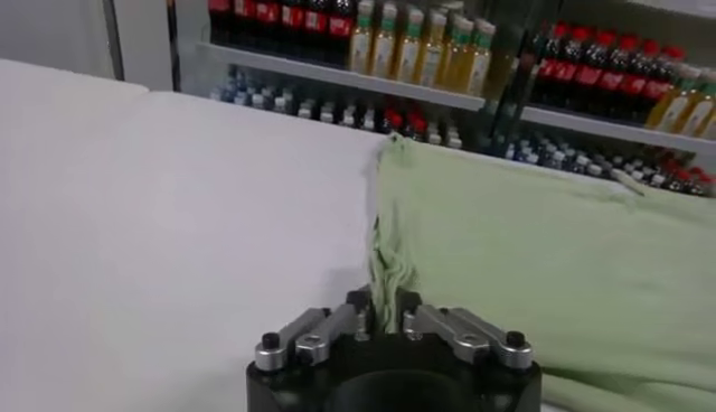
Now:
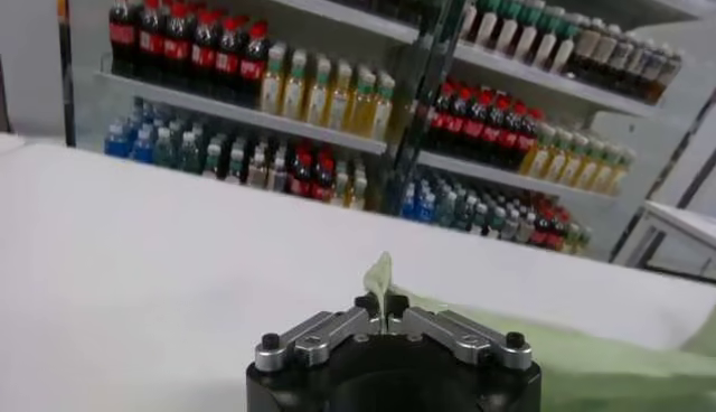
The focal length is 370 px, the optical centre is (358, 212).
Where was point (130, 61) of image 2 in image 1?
[226, 29]
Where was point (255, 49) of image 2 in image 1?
[344, 4]
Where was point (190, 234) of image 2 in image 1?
[305, 171]
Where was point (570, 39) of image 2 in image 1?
out of view
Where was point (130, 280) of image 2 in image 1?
[253, 210]
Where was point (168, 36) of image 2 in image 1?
[260, 0]
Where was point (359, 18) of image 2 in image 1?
out of view
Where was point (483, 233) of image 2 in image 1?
hidden
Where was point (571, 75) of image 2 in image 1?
out of view
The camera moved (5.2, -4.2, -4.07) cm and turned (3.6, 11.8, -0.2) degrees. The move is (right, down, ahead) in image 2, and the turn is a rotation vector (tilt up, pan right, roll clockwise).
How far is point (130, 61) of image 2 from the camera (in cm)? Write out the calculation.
In image 1: (226, 29)
Lens distortion: small
Corrected for the turn = (226, 29) rotated by (-3.6, -11.8, 0.2) degrees = (138, 40)
Parallax in y = 40 - 61 = -21 px
Pixels from centre = 40 - 212 = -172 px
Depth = (focal length × move down - pixels from centre × move ahead) / parallax = (370 × (-4.2) - (-172) × (-4.07)) / (-21) = (-1554 - 700.04) / (-21) = -2254.04 / (-21) = 107.3 cm
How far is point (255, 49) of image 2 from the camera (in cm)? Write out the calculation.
In image 1: (344, 4)
Lens distortion: small
Corrected for the turn = (344, 4) rotated by (-3.6, -11.8, 0.2) degrees = (268, 28)
Parallax in y = 28 - 49 = -21 px
Pixels from centre = 28 - 212 = -184 px
Depth = (focal length × move down - pixels from centre × move ahead) / parallax = (370 × (-4.2) - (-184) × (-4.07)) / (-21) = (-1554 - 748.88) / (-21) = -2302.88 / (-21) = 109.7 cm
